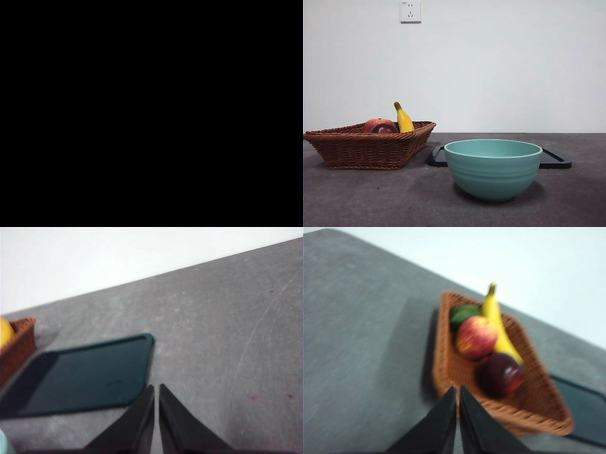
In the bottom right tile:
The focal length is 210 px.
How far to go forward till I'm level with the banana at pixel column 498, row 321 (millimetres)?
I'd say 305 mm.
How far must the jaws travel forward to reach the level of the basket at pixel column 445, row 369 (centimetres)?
Approx. 10.9 cm.
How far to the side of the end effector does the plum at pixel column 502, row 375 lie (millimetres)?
It's 60 mm right.
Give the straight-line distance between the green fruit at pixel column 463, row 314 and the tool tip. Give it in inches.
11.3 in away.
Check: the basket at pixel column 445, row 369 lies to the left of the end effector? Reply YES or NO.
YES
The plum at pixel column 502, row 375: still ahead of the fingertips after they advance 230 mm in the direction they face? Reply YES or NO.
NO
